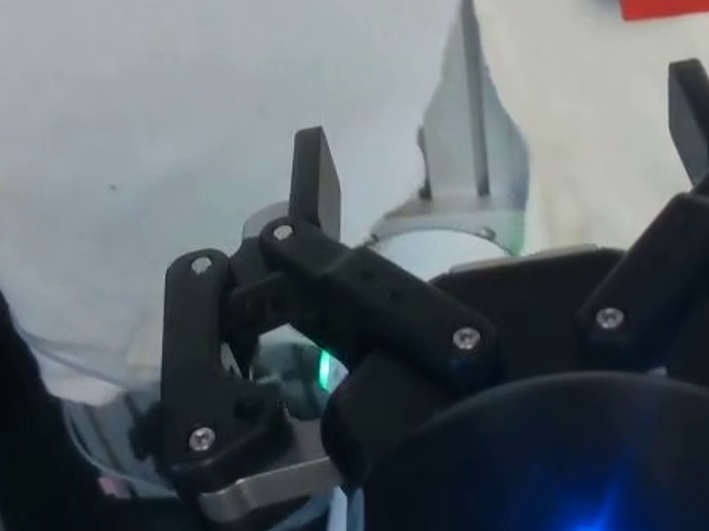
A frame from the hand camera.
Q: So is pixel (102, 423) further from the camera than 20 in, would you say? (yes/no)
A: Yes
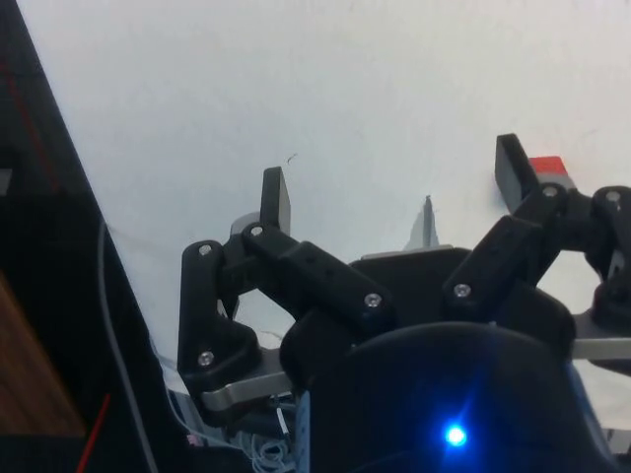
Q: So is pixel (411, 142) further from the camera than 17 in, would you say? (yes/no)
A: Yes
